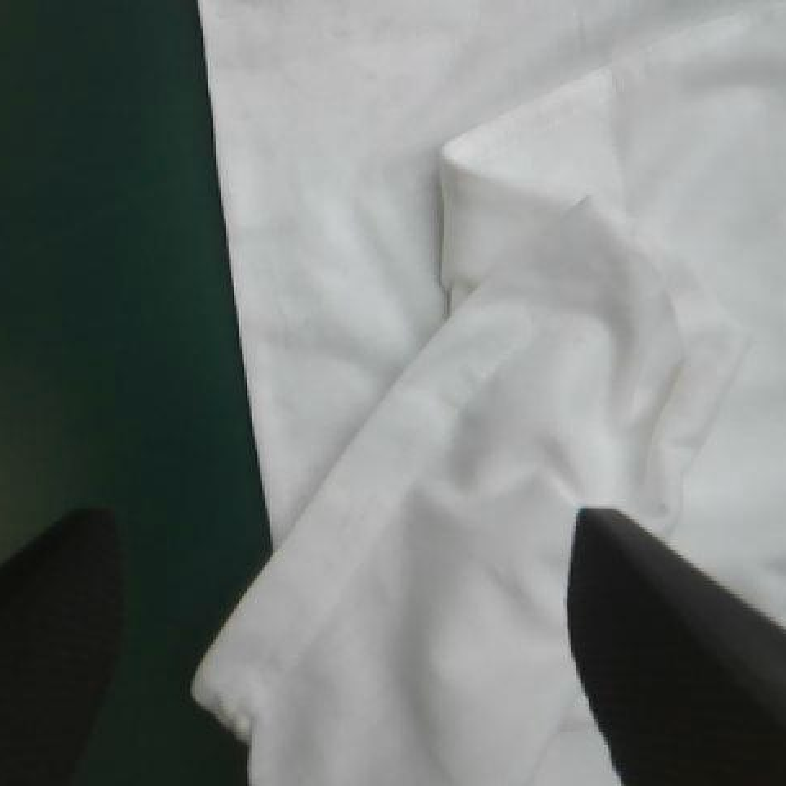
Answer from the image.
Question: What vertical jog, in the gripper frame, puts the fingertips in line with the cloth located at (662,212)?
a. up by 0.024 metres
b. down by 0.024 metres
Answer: a

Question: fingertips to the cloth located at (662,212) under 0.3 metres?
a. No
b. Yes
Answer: b

